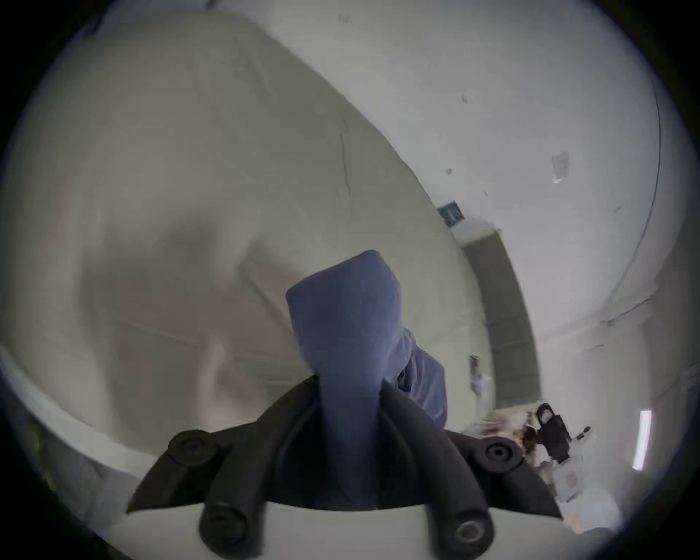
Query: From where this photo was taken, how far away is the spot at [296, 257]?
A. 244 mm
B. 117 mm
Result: A
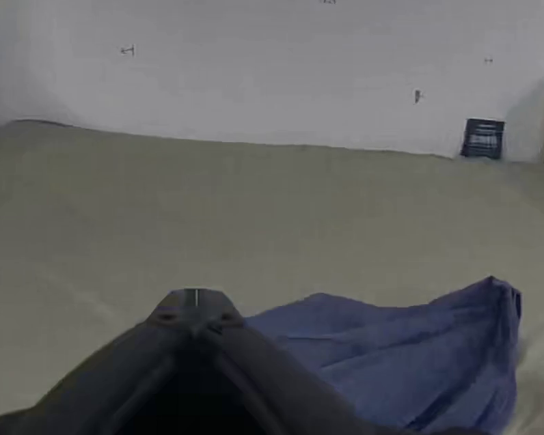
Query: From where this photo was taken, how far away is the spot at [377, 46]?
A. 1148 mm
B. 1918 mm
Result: A
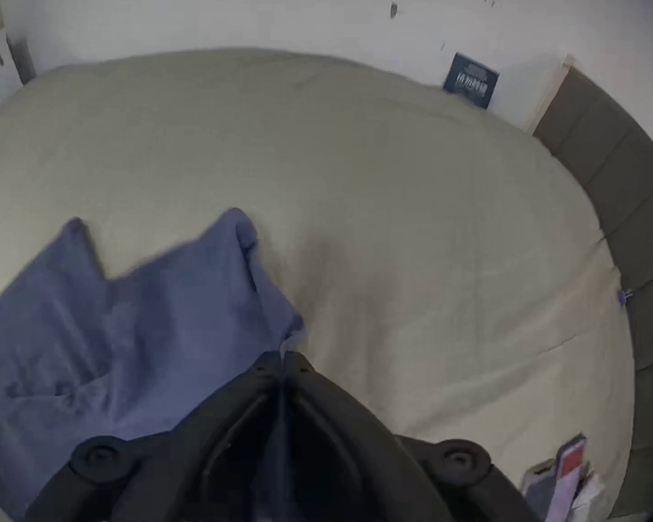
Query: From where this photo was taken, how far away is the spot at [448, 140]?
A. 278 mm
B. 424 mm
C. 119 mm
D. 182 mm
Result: B
